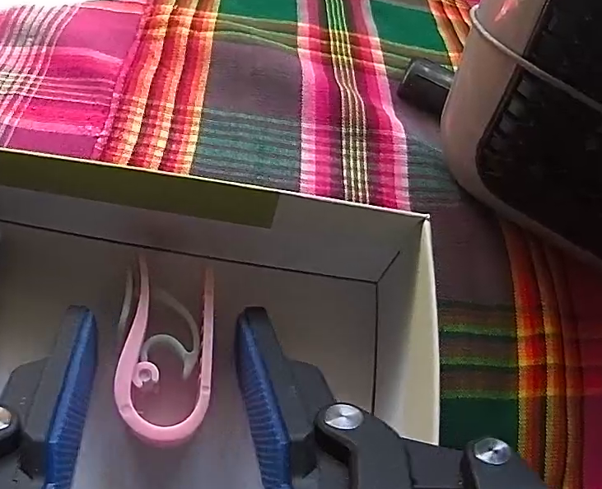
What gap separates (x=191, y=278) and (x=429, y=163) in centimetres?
9.7

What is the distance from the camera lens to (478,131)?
0.15 m

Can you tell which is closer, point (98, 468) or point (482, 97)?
point (98, 468)

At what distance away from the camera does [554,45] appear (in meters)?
0.12

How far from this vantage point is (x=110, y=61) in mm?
178

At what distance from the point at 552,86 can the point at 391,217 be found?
0.06 metres

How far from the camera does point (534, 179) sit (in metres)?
0.15

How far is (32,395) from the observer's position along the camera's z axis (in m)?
0.08

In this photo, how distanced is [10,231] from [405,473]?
0.12m

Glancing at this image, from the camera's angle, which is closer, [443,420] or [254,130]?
[443,420]

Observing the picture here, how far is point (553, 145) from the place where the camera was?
135mm

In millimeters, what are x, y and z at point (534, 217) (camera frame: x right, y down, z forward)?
(79, -7, 157)

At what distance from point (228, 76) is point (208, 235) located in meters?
0.08

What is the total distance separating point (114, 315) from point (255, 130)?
0.08 meters

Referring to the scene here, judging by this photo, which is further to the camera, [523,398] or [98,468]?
[523,398]

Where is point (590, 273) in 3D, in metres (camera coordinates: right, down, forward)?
(0.115, 0.014, 0.174)

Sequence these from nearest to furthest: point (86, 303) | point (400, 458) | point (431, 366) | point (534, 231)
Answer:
point (400, 458), point (431, 366), point (86, 303), point (534, 231)

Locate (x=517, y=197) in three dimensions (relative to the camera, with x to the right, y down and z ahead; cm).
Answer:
(7.2, -1.3, 15.5)

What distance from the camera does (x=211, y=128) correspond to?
17.1cm

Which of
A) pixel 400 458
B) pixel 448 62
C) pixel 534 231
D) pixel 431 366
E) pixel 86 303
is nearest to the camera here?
pixel 400 458

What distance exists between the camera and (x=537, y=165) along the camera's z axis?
0.14m

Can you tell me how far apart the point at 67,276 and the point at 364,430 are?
0.09 meters

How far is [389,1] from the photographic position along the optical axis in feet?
0.79
